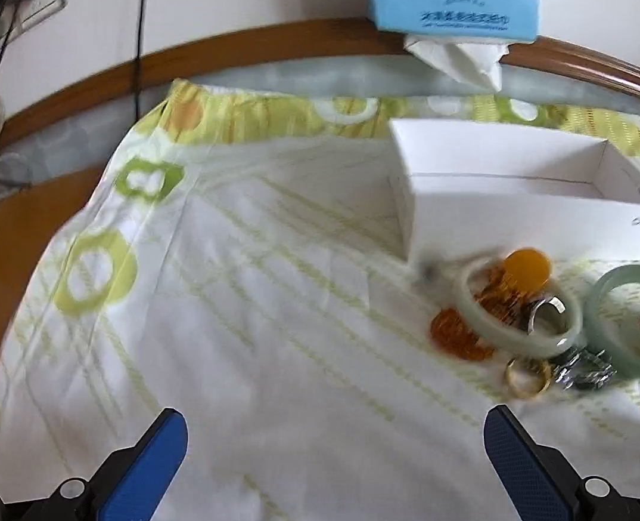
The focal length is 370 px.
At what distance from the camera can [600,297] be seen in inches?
6.22

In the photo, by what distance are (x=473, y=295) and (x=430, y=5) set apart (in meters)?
0.249

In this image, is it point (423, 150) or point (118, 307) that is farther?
point (423, 150)

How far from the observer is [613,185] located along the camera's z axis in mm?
215

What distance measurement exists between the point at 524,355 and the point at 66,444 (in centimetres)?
20.9

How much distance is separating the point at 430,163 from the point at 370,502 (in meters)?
0.218

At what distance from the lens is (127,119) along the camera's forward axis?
0.379 meters

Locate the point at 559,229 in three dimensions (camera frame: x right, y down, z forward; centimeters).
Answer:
(13.0, -2.1, 17.0)

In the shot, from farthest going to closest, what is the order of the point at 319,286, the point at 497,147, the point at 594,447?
1. the point at 497,147
2. the point at 319,286
3. the point at 594,447

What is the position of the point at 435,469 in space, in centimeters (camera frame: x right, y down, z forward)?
(4.3, 7.6, 11.5)

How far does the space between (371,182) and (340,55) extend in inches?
6.63

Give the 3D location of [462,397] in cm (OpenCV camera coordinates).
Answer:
(5.9, 5.6, 13.7)

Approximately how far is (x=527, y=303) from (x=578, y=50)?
13.43 inches

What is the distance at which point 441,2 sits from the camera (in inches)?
9.52

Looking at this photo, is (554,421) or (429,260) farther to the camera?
(429,260)

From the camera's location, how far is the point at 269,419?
13.8 cm

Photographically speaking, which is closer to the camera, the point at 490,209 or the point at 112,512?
the point at 112,512

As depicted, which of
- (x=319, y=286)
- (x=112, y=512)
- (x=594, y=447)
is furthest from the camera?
(x=319, y=286)

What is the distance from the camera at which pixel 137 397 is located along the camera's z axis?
5.79 inches

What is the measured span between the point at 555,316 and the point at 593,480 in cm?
11.1

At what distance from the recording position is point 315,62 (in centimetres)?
34.8

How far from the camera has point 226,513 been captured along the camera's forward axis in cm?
10.8

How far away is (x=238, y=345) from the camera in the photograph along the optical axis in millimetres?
167
